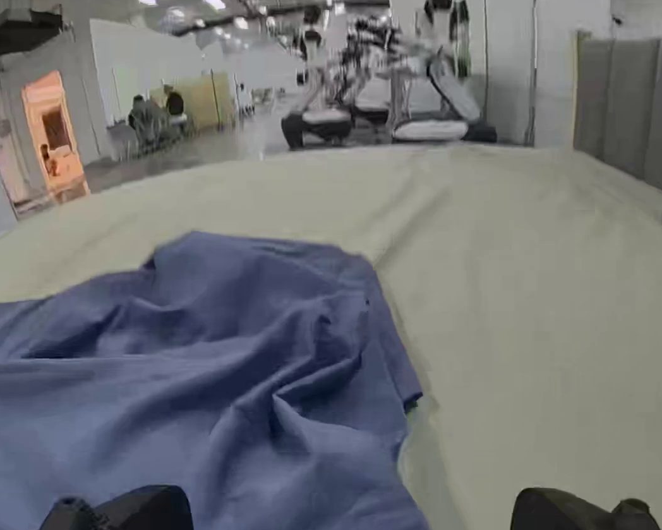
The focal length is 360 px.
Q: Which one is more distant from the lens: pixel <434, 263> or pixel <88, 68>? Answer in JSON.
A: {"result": "pixel <88, 68>"}
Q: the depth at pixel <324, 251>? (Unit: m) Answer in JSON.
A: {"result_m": 0.312}
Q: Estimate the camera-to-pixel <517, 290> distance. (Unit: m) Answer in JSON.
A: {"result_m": 0.273}
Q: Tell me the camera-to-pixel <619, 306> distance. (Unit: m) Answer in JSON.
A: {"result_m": 0.239}
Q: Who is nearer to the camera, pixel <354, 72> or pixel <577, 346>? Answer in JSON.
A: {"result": "pixel <577, 346>"}
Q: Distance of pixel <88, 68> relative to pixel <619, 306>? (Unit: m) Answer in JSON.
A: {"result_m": 7.947}
